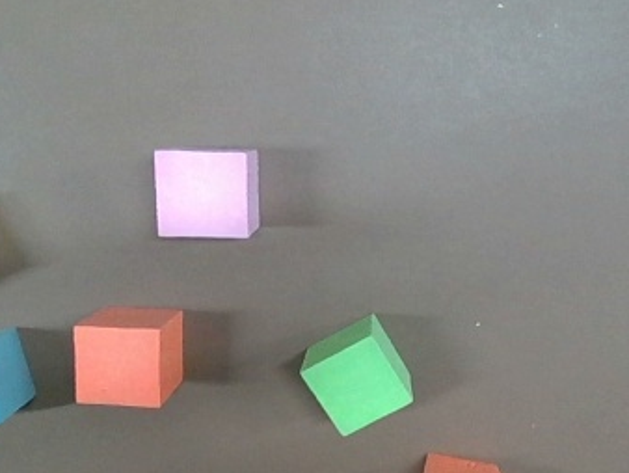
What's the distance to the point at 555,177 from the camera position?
The camera is 53.9 centimetres from the point at 555,177.
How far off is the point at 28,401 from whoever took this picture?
Around 60.5 centimetres.
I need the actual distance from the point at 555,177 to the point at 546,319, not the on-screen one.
I'd say 11.2 centimetres.
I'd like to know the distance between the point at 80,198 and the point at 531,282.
Roughly 35.5 centimetres in a straight line.
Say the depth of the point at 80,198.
57.8 centimetres or so.
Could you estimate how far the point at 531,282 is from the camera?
I'd estimate 55.2 centimetres.
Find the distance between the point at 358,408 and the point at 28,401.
Close to 27.7 centimetres.
